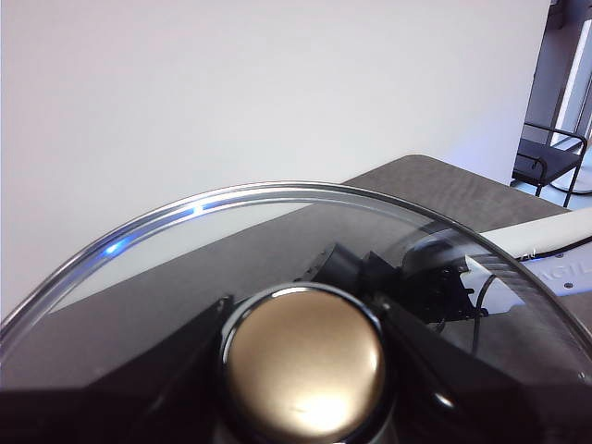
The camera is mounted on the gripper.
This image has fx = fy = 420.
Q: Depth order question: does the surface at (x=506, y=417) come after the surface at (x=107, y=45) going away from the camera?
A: nope
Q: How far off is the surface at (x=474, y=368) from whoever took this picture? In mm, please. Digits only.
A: 85
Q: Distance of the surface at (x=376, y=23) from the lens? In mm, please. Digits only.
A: 973
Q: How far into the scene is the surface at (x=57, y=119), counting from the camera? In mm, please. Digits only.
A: 662
